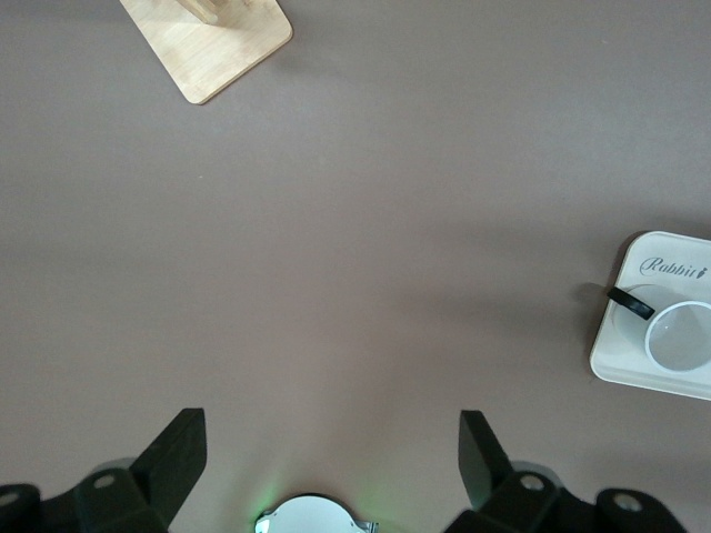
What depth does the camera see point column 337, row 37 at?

53.0 centimeters

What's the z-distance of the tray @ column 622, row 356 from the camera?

60.6 centimeters

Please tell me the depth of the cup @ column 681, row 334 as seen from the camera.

56.1 centimeters

